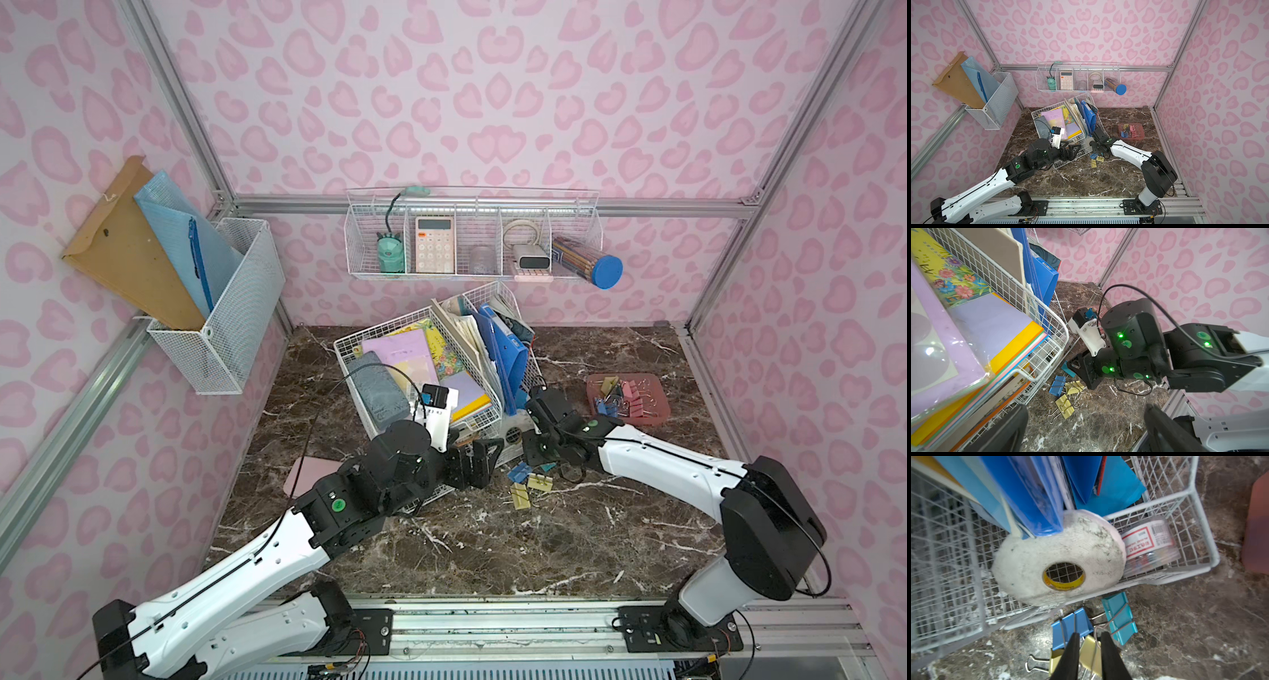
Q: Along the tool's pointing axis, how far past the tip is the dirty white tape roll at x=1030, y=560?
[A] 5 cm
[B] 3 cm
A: B
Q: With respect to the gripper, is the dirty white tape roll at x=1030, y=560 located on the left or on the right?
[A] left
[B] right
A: A
